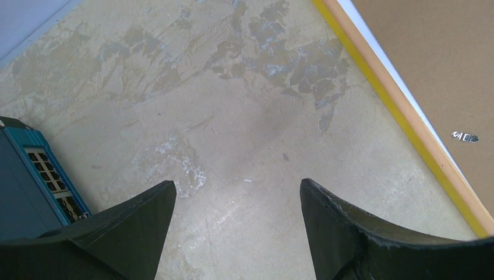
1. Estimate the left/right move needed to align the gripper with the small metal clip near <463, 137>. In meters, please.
Right by 0.256 meters.
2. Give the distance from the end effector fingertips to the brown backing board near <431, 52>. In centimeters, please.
30.1 centimeters.
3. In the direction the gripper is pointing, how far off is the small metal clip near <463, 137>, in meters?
0.117 meters.
